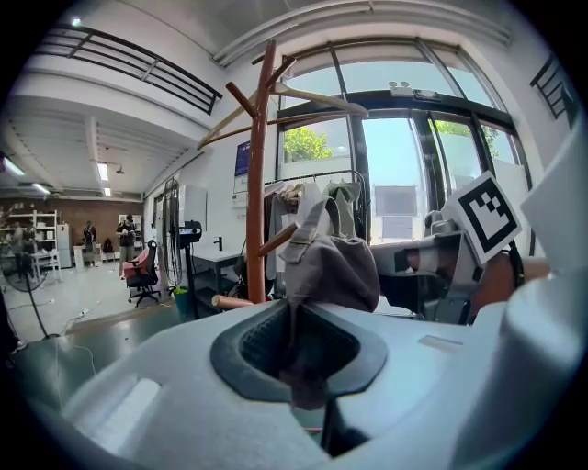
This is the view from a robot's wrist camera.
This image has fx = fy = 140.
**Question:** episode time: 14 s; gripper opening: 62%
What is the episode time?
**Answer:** The episode time is 14 s.

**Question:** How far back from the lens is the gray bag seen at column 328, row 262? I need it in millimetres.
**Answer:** Approximately 107 mm

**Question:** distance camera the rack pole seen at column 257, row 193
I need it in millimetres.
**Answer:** Approximately 236 mm

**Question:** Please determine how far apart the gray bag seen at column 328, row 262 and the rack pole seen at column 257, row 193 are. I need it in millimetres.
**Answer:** Approximately 185 mm

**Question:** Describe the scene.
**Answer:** A wooden coat stand and a gray bag are in front of the camera, with clothes on a rack and large windows behind them. A black-and-white square marker is on the right. On the left, a bright open workspace has shelves, a fan, an office chair and people standing in the distance.

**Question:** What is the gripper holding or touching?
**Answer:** Possibly the gray bag; contact is unclear

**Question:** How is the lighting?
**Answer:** Bright daylight comes through the large windows, and ceiling lights are on at the left.

